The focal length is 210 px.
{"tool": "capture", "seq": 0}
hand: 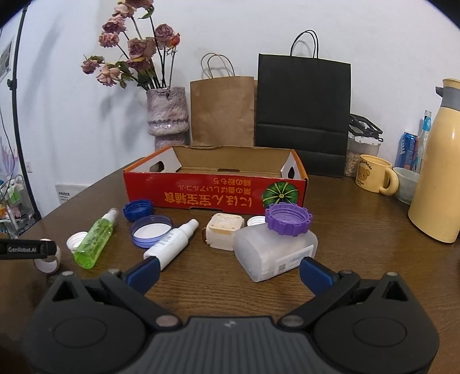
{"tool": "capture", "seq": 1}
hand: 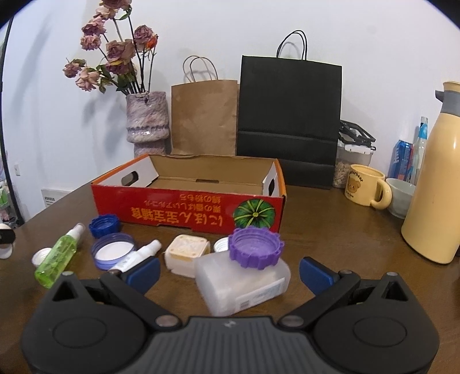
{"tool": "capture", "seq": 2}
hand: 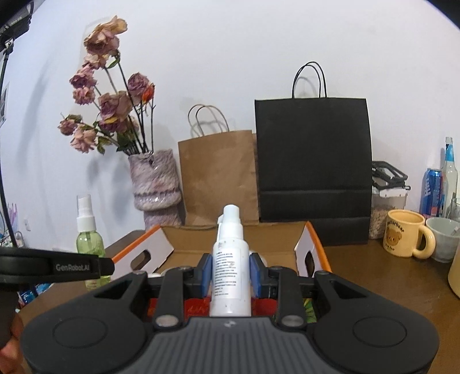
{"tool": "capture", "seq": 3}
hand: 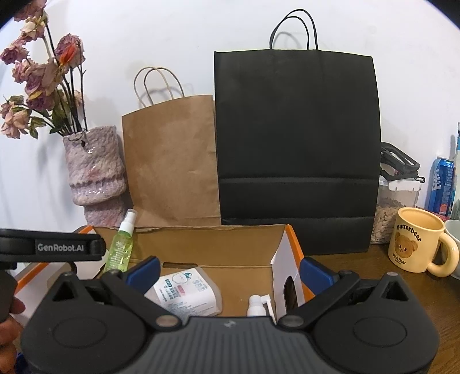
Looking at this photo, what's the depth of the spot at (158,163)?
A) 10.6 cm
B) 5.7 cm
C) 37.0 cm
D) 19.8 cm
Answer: C
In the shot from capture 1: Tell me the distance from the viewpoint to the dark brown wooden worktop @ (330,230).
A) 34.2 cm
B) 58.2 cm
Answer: A
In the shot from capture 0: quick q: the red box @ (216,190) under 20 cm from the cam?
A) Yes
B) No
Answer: B
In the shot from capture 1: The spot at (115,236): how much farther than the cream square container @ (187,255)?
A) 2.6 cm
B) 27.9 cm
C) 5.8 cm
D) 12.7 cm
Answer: C
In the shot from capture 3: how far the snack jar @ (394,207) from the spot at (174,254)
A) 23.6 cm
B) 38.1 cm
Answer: B
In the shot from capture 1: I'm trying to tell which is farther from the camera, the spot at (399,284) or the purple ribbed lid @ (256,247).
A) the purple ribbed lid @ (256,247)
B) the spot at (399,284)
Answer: A
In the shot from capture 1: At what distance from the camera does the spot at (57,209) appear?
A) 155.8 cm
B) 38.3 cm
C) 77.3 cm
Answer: B
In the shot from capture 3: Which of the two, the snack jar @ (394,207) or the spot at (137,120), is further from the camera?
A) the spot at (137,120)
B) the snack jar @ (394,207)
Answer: A
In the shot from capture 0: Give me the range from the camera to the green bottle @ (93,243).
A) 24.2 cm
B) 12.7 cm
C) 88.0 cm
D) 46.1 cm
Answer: A
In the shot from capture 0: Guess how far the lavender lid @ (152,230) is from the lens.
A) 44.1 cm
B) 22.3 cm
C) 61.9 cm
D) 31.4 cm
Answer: D
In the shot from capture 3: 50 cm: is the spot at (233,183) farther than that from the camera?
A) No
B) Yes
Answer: A
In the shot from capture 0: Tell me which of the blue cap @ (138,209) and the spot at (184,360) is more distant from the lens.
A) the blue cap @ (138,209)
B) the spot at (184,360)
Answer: A
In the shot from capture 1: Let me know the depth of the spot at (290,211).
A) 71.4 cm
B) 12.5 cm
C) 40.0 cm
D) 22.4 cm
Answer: C
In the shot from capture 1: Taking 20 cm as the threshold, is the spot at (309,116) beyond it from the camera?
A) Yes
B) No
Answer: A
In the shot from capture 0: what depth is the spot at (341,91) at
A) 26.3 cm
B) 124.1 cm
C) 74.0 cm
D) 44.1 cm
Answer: D
